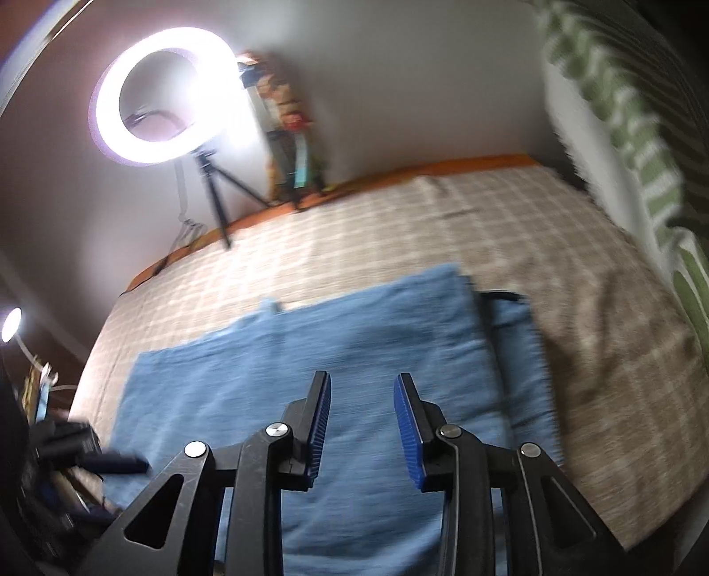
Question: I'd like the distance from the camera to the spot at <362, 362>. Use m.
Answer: Roughly 0.191m.

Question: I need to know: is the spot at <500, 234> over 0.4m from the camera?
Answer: No

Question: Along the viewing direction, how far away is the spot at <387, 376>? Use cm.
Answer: That's 17.9cm.

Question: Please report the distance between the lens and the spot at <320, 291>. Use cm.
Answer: Approximately 31.5cm.

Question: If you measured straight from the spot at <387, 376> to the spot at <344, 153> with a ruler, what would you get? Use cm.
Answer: Around 45.4cm.

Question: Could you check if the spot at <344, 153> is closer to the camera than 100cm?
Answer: Yes

